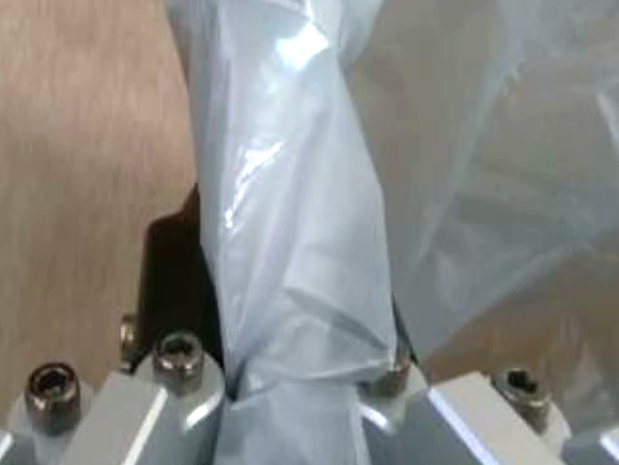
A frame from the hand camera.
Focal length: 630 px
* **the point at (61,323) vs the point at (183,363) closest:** The point at (183,363).
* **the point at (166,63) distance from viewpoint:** 16.9 inches.
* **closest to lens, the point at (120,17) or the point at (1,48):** The point at (1,48).
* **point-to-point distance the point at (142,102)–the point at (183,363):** 13.1 inches.
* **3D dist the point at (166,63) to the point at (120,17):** 1.6 inches.
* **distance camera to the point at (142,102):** 16.1 inches.
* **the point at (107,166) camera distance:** 15.0 inches.
